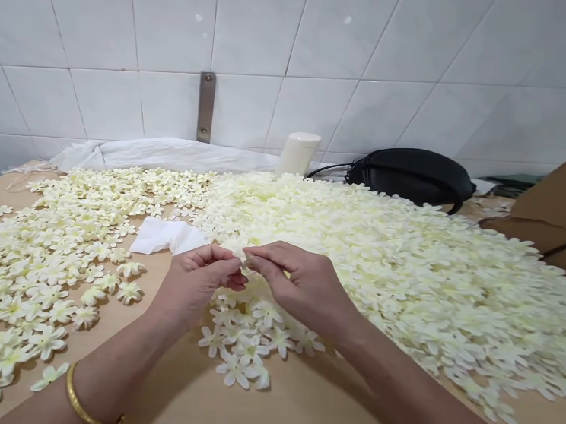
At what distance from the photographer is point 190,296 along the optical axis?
0.198 m

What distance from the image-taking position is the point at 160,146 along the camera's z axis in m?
0.480

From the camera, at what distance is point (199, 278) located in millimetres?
209

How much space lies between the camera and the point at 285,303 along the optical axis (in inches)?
8.90

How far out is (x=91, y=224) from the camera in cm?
29.0

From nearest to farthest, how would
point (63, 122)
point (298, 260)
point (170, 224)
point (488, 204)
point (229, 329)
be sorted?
point (298, 260) → point (229, 329) → point (170, 224) → point (63, 122) → point (488, 204)

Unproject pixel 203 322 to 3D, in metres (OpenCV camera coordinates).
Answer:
(-0.091, 0.169, 0.280)

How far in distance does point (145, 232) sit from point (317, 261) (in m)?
0.264

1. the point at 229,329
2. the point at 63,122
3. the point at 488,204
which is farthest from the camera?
the point at 488,204

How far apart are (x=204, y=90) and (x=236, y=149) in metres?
0.185

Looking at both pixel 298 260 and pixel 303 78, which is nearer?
pixel 298 260

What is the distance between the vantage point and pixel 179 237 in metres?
0.360

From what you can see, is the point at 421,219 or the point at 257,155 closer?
the point at 421,219

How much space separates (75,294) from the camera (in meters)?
0.242

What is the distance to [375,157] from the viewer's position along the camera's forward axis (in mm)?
613

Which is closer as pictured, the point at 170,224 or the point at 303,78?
the point at 170,224

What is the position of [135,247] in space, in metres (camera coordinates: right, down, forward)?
(-0.217, 0.076, 0.324)

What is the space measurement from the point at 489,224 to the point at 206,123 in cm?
60.8

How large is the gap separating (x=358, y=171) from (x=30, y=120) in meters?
0.796

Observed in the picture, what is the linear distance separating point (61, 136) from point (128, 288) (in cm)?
55.0

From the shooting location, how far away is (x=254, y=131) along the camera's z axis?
56.3 centimetres

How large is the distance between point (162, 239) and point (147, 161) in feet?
0.919

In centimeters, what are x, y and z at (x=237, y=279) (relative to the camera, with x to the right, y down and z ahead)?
(-5.0, 9.6, 26.7)
